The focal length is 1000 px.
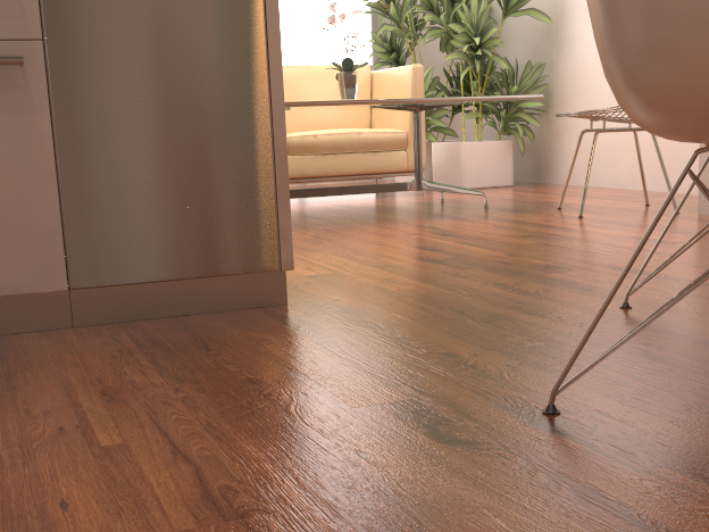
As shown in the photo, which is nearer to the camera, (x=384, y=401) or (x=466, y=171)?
(x=384, y=401)

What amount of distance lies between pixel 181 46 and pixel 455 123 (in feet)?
19.6

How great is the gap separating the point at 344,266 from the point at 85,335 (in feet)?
3.71

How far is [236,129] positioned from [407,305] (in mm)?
604

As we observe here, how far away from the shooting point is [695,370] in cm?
176

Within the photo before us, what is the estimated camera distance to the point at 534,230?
4100mm

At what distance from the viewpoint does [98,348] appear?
2170 mm

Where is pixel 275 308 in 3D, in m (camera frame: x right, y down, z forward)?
(-0.20, 0.11, 2.56)

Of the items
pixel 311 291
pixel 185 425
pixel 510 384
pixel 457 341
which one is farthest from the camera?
pixel 311 291

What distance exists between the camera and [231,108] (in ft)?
8.13

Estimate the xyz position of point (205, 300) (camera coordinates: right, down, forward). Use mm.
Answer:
(-375, 88, 2530)

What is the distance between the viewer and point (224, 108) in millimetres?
2472

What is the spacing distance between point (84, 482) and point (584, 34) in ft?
18.6

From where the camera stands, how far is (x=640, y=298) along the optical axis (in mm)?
2476

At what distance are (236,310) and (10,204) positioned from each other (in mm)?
591

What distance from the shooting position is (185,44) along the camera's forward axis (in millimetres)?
2423

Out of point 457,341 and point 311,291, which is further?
point 311,291

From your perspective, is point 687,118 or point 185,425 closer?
point 687,118

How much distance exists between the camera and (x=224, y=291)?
2544 millimetres

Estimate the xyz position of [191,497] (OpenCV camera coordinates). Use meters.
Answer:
(-0.21, 0.29, 1.25)

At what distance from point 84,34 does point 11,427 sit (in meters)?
1.08

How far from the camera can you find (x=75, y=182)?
7.78ft

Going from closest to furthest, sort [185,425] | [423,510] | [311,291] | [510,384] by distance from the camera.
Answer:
[423,510] → [185,425] → [510,384] → [311,291]
